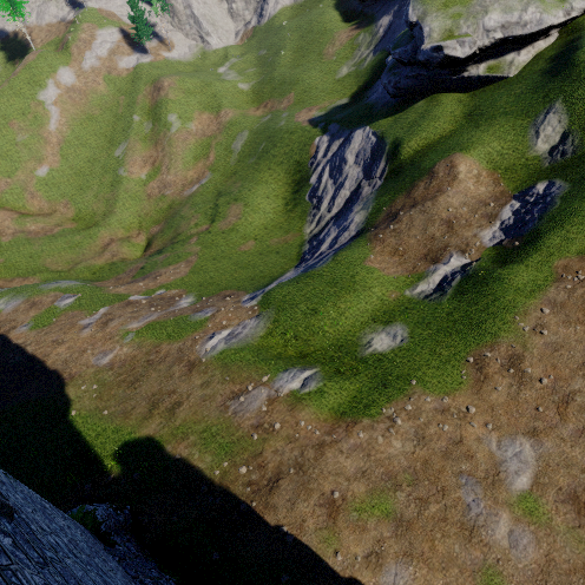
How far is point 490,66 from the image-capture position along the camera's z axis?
30299 mm

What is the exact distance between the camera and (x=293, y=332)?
2356 cm

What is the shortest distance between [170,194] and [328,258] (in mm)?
32809

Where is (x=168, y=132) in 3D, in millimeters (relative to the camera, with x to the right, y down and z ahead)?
(-18373, -23699, 55155)

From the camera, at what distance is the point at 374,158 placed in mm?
34313

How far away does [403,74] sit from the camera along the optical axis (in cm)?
3533

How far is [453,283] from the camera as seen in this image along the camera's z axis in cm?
2132

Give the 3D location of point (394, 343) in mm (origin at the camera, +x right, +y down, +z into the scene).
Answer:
(5396, 2677, 20001)

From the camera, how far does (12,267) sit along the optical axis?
43.3 metres

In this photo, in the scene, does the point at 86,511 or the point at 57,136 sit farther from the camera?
the point at 57,136

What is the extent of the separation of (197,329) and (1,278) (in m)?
30.1

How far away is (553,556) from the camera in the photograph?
40.0 feet

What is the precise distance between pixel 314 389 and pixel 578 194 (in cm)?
1811

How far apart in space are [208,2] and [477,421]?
8234 cm

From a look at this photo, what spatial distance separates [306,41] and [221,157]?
84.2ft

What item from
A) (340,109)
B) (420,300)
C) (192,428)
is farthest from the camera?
(340,109)

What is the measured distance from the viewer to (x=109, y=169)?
5527cm

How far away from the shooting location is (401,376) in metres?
18.2

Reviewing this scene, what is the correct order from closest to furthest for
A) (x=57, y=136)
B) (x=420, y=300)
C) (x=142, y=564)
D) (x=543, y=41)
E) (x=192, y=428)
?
1. (x=142, y=564)
2. (x=192, y=428)
3. (x=420, y=300)
4. (x=543, y=41)
5. (x=57, y=136)

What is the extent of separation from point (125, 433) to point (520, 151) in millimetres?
30107

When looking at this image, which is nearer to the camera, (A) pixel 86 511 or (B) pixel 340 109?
(A) pixel 86 511

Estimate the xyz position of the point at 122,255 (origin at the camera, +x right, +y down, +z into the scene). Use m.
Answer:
(-20.88, -4.63, 46.29)

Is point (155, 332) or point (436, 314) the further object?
point (155, 332)
